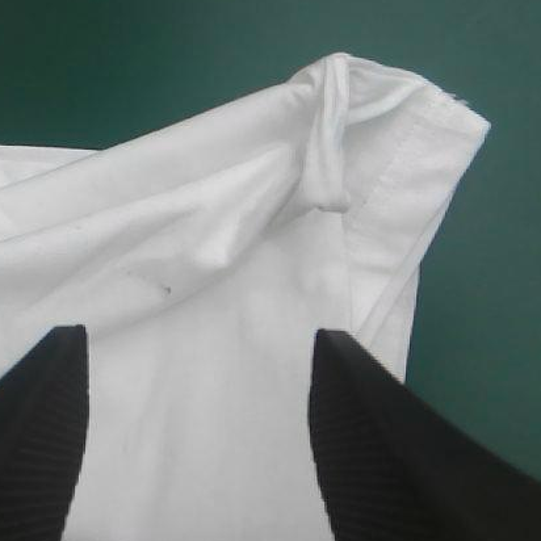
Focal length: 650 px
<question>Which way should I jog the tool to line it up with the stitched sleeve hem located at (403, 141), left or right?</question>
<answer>Right</answer>
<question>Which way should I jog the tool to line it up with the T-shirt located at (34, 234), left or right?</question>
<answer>Left</answer>
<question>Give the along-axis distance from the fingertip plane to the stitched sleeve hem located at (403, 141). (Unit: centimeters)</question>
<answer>Roughly 13.6 centimeters</answer>
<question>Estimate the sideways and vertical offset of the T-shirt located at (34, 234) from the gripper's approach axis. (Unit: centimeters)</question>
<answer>Left 6.5 centimeters, down 3.1 centimeters</answer>
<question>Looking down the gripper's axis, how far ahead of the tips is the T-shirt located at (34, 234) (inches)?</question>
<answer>Roughly 5.4 inches</answer>
